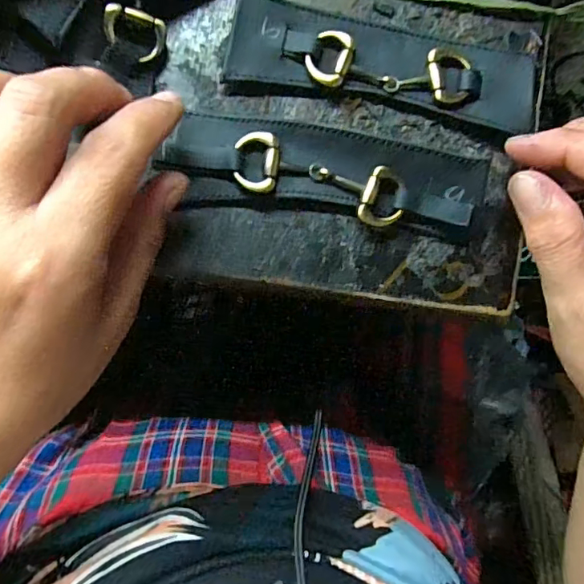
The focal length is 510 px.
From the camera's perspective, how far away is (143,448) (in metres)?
0.314

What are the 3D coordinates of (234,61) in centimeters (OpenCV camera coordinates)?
(-2.4, -9.8, 21.7)

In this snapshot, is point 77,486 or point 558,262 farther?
point 77,486

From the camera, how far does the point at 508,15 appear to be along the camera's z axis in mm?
241

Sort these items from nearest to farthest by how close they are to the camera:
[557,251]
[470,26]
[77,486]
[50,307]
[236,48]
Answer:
[50,307] < [557,251] < [236,48] < [470,26] < [77,486]

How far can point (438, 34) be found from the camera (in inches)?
9.28

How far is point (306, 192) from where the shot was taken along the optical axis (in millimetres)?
220

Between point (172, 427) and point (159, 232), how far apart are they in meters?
0.179

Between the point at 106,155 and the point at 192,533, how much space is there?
7.11 inches

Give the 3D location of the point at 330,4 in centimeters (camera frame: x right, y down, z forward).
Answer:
(1.7, -12.9, 22.9)

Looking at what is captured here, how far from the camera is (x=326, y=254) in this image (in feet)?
0.739

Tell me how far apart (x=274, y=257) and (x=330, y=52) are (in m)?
0.091

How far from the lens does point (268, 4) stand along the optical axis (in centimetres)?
22.0

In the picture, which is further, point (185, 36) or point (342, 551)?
point (342, 551)

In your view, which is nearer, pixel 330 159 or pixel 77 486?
pixel 330 159

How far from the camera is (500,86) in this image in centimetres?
22.7

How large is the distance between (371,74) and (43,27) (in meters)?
0.130

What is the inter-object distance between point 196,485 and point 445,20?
0.885ft

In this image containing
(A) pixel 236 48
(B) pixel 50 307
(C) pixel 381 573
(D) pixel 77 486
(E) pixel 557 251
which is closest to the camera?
(B) pixel 50 307

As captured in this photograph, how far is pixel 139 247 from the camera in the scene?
183 mm

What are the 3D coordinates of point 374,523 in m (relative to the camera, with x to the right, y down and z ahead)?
(0.044, 0.124, 0.277)

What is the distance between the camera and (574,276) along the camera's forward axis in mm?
190

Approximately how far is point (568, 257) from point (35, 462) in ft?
1.085
